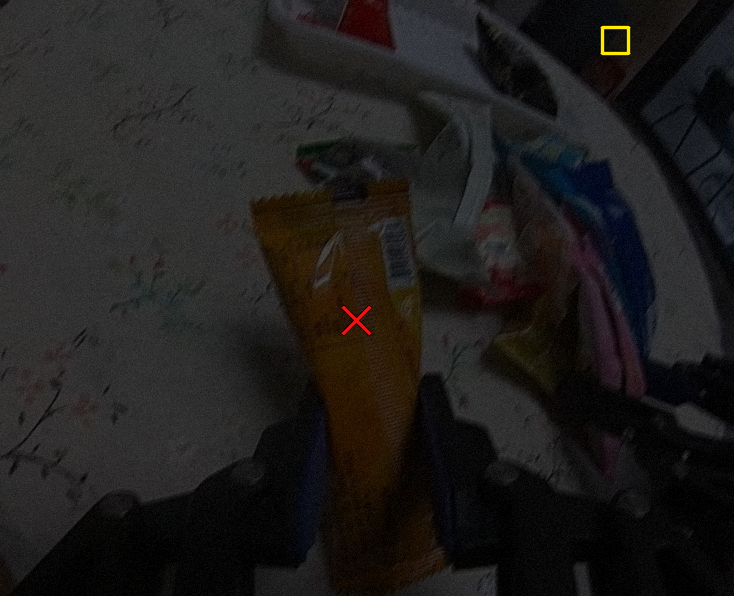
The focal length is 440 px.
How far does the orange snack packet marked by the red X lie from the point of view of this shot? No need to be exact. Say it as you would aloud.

four inches

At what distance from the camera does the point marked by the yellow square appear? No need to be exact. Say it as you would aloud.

seventy-four inches

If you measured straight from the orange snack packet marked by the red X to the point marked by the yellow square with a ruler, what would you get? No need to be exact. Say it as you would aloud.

one hundred six inches

